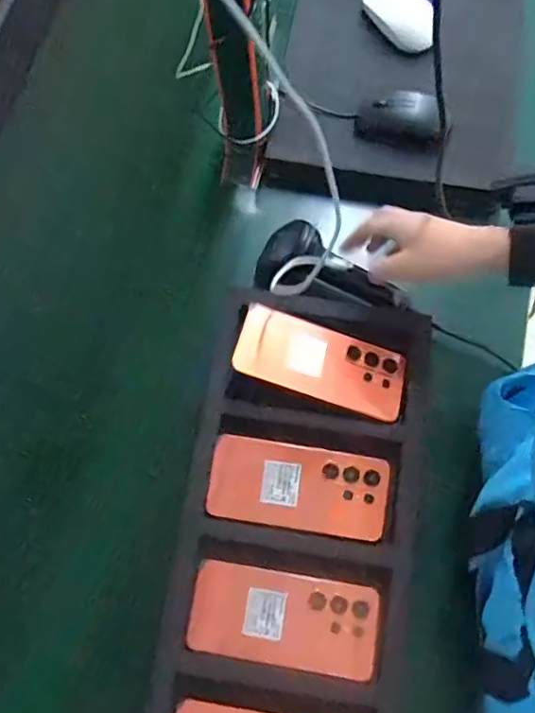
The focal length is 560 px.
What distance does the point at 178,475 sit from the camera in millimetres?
539

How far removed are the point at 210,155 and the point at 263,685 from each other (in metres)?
0.553

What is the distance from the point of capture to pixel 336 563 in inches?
20.71

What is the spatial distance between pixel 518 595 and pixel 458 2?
760 mm

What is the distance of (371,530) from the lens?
529mm

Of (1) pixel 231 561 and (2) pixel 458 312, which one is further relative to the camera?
(2) pixel 458 312

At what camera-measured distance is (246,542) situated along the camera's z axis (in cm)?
52.9

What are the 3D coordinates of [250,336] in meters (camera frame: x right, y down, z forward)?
(-0.016, -0.020, 0.556)

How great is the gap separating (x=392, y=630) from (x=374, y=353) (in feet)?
0.845

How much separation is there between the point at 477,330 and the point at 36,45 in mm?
526

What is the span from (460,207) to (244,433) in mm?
370

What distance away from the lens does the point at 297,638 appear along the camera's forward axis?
508mm

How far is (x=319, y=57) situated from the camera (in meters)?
0.798

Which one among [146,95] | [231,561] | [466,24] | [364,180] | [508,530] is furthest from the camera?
[466,24]

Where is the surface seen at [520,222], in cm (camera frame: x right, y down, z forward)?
(20.6, -10.9, 45.7)

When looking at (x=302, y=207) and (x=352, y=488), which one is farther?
(x=302, y=207)

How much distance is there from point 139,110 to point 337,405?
379 mm

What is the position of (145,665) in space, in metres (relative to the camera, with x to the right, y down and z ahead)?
(-0.109, 0.274, 0.500)

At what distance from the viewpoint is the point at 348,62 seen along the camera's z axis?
2.606ft

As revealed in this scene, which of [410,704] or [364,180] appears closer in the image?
[410,704]

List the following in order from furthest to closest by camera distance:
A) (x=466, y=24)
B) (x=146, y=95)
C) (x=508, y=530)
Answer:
(x=466, y=24), (x=146, y=95), (x=508, y=530)

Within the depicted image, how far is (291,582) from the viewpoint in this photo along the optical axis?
0.522 meters

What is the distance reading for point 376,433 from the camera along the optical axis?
0.545 m
